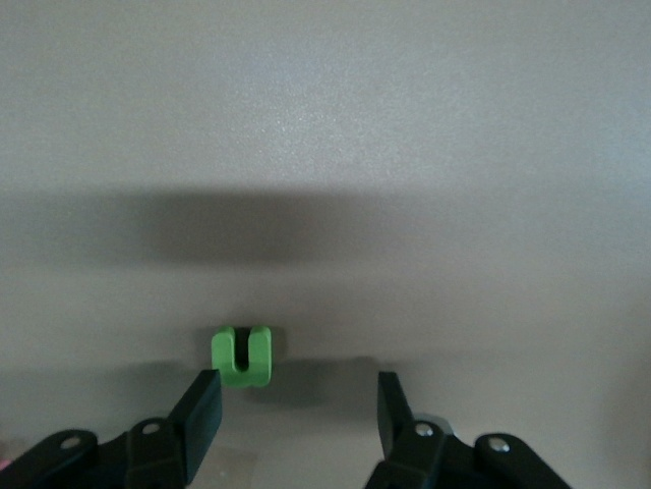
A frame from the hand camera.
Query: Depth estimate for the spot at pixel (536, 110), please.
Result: 15.8 cm
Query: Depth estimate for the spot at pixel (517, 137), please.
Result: 15.9 cm
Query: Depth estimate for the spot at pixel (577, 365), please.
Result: 17.7 cm
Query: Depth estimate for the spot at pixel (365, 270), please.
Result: 16.3 cm
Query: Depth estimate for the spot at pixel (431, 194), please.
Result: 16.0 cm
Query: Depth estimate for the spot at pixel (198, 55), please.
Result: 14.6 cm
